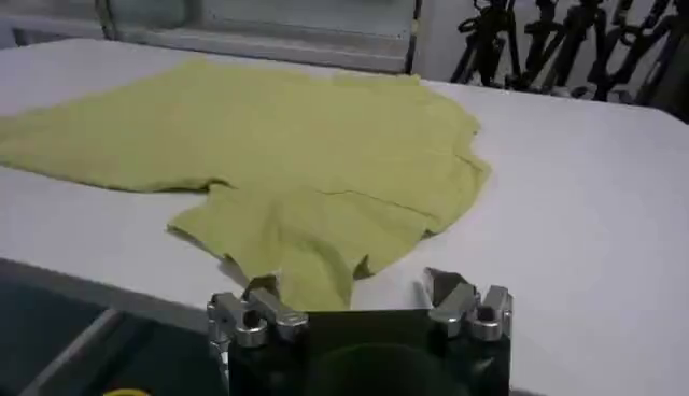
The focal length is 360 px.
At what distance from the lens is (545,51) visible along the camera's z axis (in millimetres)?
1138

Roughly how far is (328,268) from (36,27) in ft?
5.667

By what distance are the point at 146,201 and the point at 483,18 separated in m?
1.134

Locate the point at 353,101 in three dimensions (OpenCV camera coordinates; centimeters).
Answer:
(0.7, -15.4, 53.4)

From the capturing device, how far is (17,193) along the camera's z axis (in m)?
0.296

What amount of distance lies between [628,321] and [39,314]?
1330 millimetres

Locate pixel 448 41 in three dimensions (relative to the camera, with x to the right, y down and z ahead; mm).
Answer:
(409, -671, 1458)

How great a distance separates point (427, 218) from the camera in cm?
29.0

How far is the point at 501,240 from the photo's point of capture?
10.99 inches

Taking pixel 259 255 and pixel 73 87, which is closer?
pixel 259 255

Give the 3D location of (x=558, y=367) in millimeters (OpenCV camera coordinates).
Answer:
(113, 87, 190)

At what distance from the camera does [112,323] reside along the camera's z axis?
0.986m

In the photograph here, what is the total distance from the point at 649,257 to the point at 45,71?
2.764ft

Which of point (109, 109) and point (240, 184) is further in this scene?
point (109, 109)

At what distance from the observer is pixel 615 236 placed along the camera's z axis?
0.964ft

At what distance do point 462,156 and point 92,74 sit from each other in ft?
1.979

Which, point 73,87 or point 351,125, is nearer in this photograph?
point 351,125

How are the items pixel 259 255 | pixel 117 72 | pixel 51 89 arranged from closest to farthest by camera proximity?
pixel 259 255 < pixel 51 89 < pixel 117 72

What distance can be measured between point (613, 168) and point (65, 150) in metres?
0.592

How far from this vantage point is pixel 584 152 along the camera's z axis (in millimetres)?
437

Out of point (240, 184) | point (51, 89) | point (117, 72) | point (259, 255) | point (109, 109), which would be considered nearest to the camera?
point (259, 255)

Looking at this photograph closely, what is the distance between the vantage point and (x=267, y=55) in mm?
1172

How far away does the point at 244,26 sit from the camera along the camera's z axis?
1.399 metres
